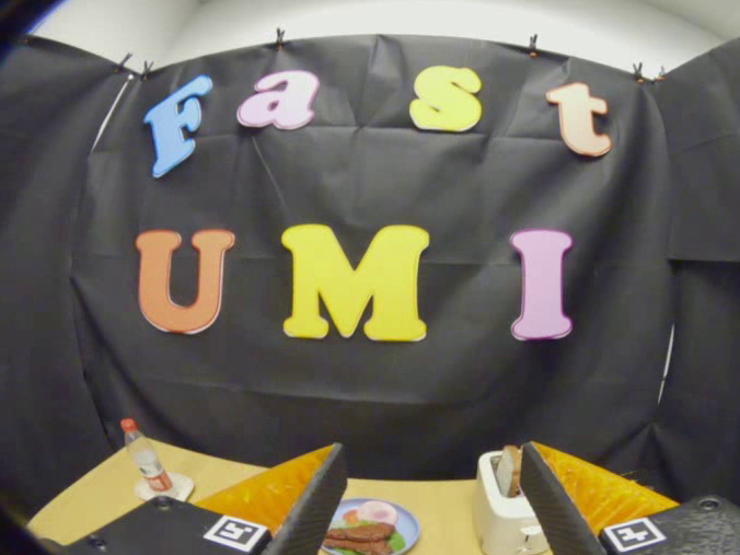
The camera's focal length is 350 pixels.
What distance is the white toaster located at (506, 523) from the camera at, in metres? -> roughly 0.361 metres
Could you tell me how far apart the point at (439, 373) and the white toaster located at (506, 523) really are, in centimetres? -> roughly 45.5 centimetres
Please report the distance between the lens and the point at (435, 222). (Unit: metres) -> roughly 0.781 metres
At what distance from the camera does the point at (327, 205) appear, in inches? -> roughly 31.2 inches
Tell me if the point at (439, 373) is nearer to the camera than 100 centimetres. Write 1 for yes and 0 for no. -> 1
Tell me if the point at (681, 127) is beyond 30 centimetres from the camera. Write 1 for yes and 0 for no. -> 1
